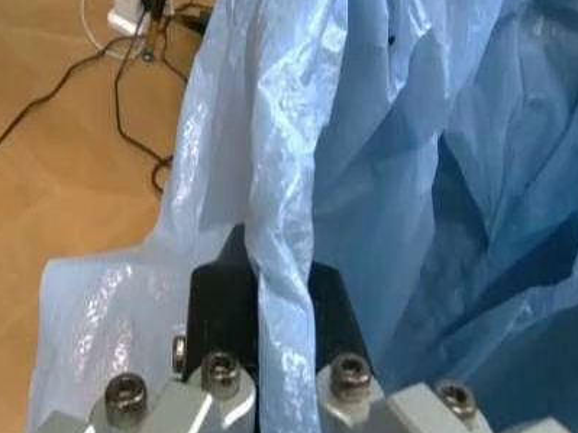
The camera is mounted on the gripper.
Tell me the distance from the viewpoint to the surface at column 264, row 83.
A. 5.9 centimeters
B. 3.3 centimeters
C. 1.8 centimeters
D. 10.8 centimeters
D.
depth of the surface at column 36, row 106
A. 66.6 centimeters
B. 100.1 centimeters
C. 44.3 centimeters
B.
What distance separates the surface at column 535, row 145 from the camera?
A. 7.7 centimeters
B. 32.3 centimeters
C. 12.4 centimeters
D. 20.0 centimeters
D.
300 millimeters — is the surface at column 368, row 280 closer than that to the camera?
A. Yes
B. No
A.
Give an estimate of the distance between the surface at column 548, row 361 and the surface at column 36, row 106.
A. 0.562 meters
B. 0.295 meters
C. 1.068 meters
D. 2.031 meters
C.
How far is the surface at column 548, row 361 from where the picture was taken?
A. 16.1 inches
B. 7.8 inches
B.
